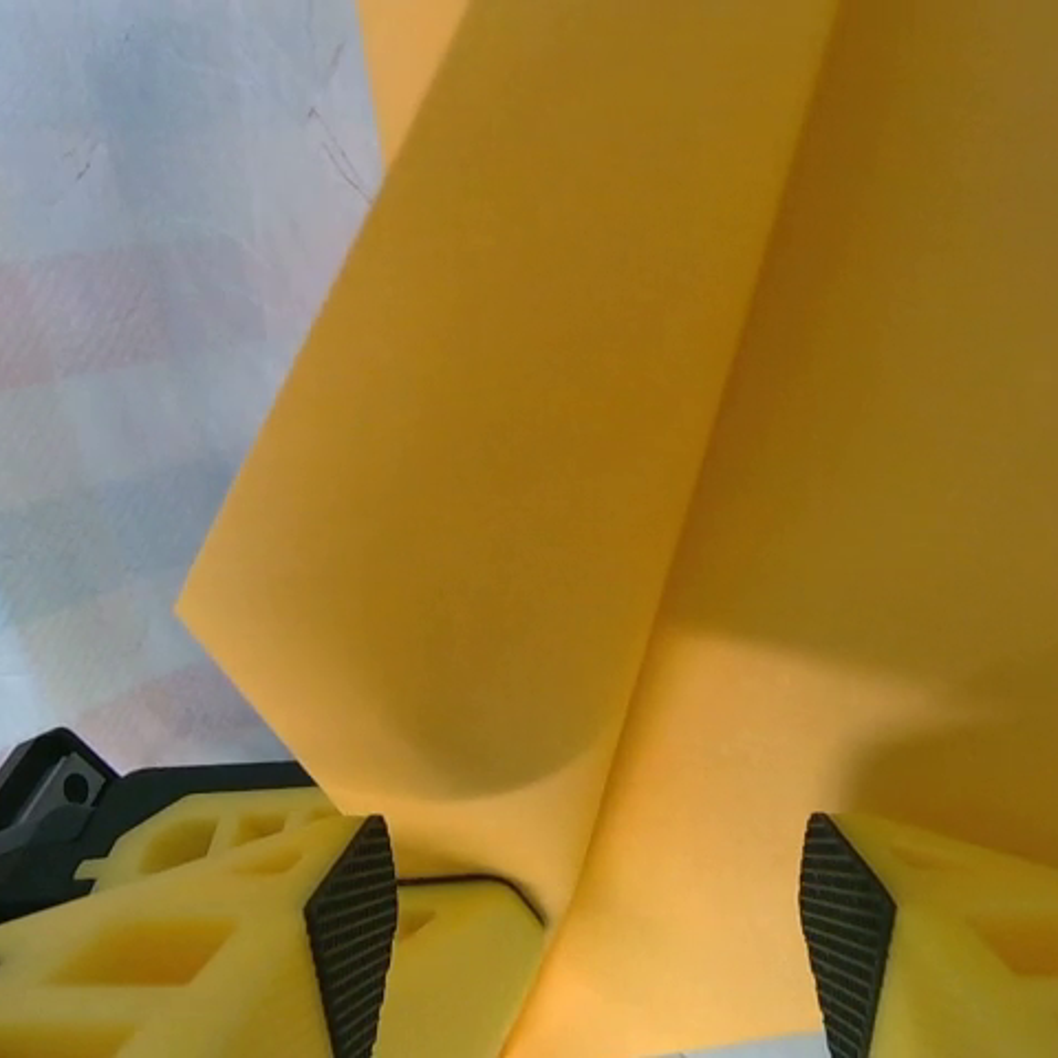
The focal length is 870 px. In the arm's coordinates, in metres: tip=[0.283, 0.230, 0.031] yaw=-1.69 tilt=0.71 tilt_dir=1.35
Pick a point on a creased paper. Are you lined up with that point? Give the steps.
Creased paper: pixel (814, 397)
Spot straight below the gripper: (705, 764)
Error right in the picture ≈ 0.011 m
Error up in the picture ≈ 0.048 m
Picture right, in the arm's axes = (cos(yaw), sin(yaw)) = (cos(-1.69), sin(-1.69)) = (-0.119, -0.993)
Picture up, in the arm's axes = (-sin(yaw), cos(yaw)) = (0.993, -0.119)
Move = error right × picture right + error up × picture up = 0.011 × (-0.119, -0.993) + 0.048 × (0.993, -0.119) = (0.046, -0.017) m
Goal = tip + move = (0.283, 0.230) + (0.046, -0.017) = (0.329, 0.213) m
Distance to move = √(0.046² + (-0.017)²) = 0.049 m
Lined up (within 0.02 m)? 0.049 ≥ 0.02, so no
